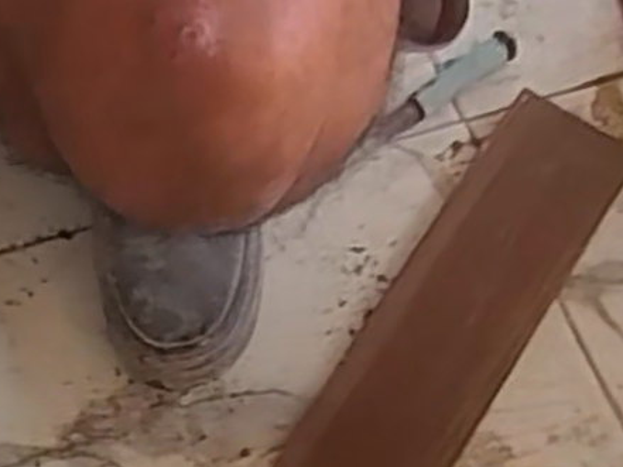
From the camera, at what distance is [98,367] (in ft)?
2.01

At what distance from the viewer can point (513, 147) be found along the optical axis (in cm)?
69.6

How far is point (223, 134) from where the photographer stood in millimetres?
253

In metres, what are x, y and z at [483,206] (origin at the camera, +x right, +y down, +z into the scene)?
(0.111, -0.016, 0.675)

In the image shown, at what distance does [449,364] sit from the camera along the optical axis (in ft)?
2.02

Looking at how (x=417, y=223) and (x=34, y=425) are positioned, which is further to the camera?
(x=417, y=223)

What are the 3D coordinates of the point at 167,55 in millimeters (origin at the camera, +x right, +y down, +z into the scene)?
(-35, -42, 242)

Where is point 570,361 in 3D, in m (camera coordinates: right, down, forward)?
(0.159, 0.081, 0.638)

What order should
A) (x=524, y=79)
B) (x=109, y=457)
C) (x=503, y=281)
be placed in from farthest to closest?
(x=524, y=79) > (x=503, y=281) > (x=109, y=457)

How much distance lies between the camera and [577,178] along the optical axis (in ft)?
2.23

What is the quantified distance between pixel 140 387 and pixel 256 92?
1.274 feet

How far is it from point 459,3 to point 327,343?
1.102 ft

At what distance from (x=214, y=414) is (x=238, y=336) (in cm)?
5.2

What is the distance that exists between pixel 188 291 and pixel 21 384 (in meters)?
0.12

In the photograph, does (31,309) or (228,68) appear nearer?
(228,68)

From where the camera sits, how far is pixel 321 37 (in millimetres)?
261

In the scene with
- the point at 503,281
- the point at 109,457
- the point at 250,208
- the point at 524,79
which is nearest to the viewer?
the point at 250,208

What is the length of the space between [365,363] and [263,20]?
0.40 meters

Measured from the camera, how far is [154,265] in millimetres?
597

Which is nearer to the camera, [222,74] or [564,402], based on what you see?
[222,74]

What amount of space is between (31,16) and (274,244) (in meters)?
0.42

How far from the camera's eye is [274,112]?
258 mm

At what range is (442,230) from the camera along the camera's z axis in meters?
0.67
